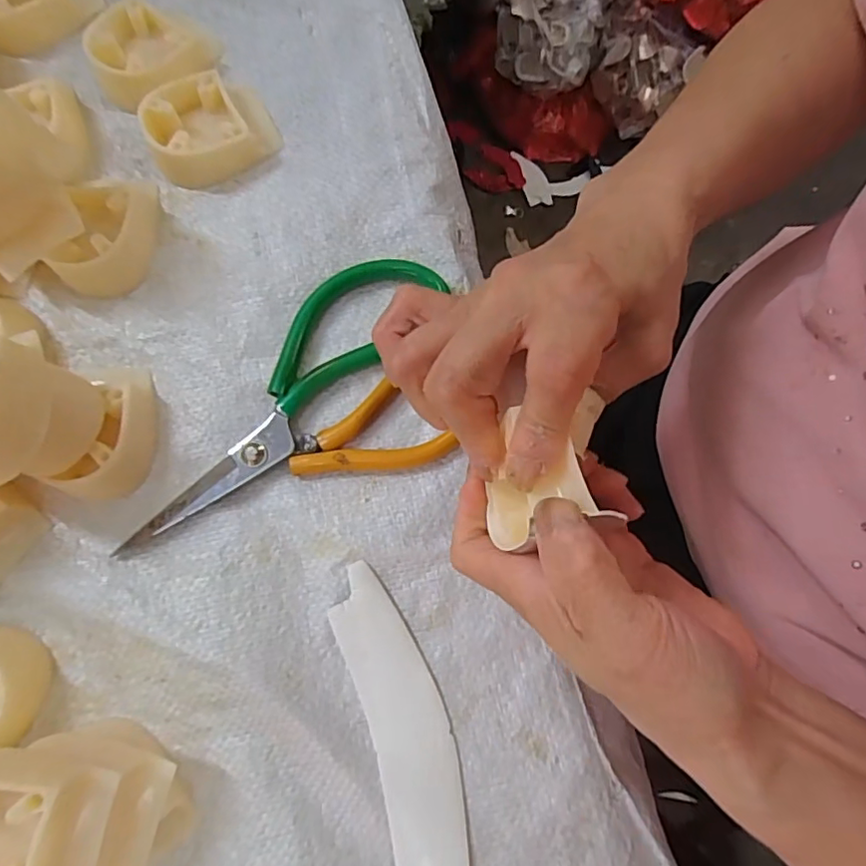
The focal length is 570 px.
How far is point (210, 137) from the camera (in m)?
0.28
